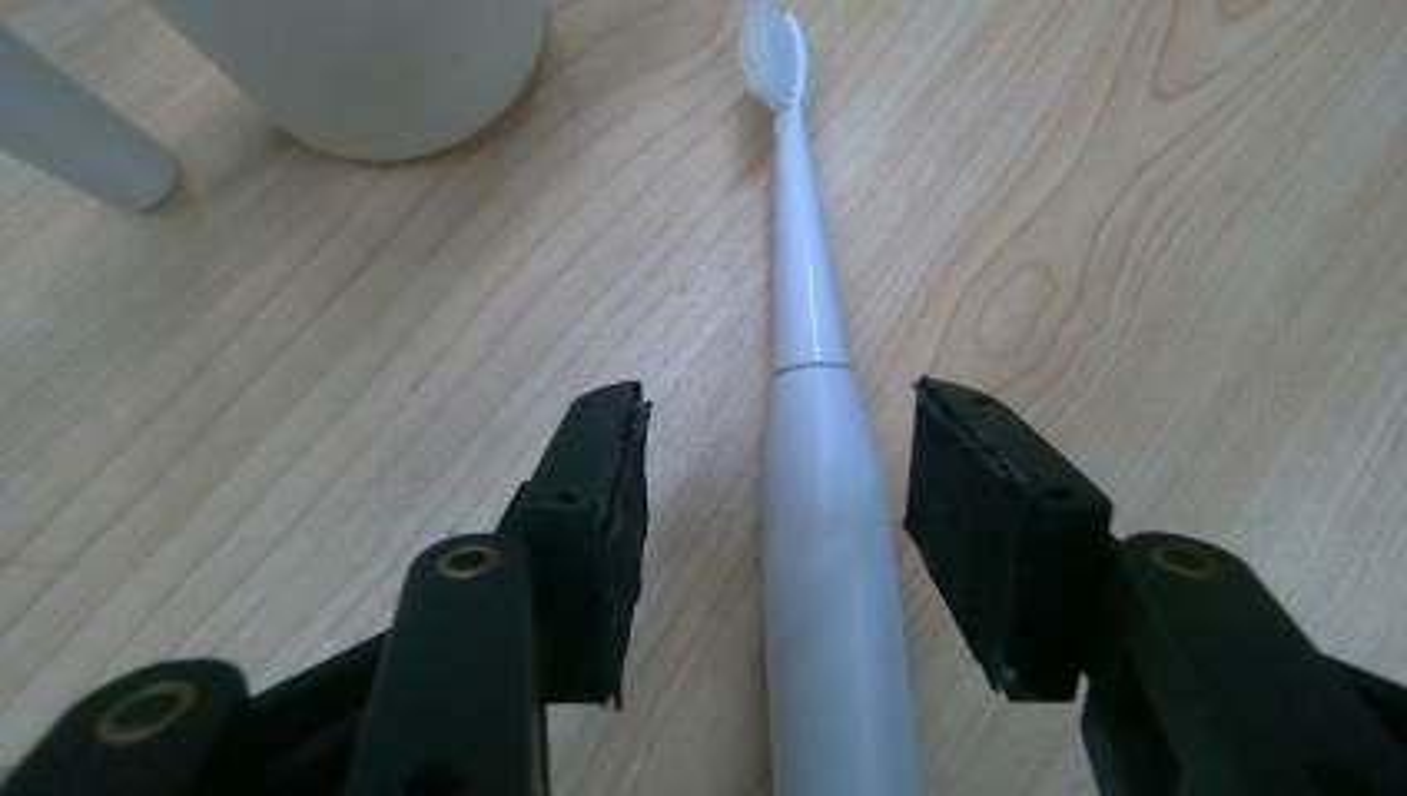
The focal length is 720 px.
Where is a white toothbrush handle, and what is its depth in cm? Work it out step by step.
Pixel: (64, 134)
Edges: (43, 166), (95, 97)
Size in the image = √((95 - 43)² + (166 - 97)²) = 86 px
Actual size ≈ 1.6 cm
Depth = focal length × actual size / size in the image = 720 × 1.6 / 86 = 13.4 cm
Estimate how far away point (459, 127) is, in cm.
15.8
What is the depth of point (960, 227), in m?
0.16
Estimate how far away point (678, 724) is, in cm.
13.9
